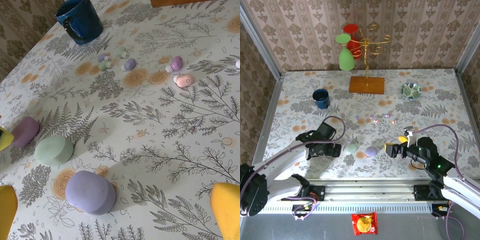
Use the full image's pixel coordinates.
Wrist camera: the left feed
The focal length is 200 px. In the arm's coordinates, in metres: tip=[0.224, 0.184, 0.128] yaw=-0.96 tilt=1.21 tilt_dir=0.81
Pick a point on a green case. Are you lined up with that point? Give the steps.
Green case: pixel (53, 149)
Going straight down, the gripper lands at: (174, 237)
Offset right in the picture ~ -0.138 m
Offset up in the picture ~ 0.117 m
Picture right, in the arm's axes = (cos(yaw), sin(yaw)) = (cos(-0.96), sin(-0.96)) = (0.574, -0.819)
Picture up, in the arm's axes = (-sin(yaw), cos(yaw)) = (0.819, 0.574)
Move = offset right * picture right + offset up * picture up = -0.138 * (0.574, -0.819) + 0.117 * (0.819, 0.574) = (0.017, 0.180) m
Target = tip + move = (0.224, 0.184) + (0.017, 0.180) = (0.241, 0.364) m
Distance to move = sqrt(0.017**2 + 0.180**2) = 0.181 m
Lined up (within 0.02 m)? 0.181 >= 0.02, so no
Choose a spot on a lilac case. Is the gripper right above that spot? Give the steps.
Lilac case: pixel (90, 192)
Going straight down, the gripper lands at: (174, 237)
Offset right in the picture ~ -0.072 m
Offset up in the picture ~ 0.043 m
Picture right, in the arm's axes = (cos(yaw), sin(yaw)) = (cos(-0.96), sin(-0.96)) = (0.574, -0.819)
Picture up, in the arm's axes = (-sin(yaw), cos(yaw)) = (0.819, 0.574)
Move = offset right * picture right + offset up * picture up = -0.072 * (0.574, -0.819) + 0.043 * (0.819, 0.574) = (-0.006, 0.084) m
Target = tip + move = (0.224, 0.184) + (-0.006, 0.084) = (0.218, 0.268) m
Distance to move = sqrt((-0.006)**2 + 0.084**2) = 0.084 m
Lined up (within 0.02 m)? 0.084 >= 0.02, so no
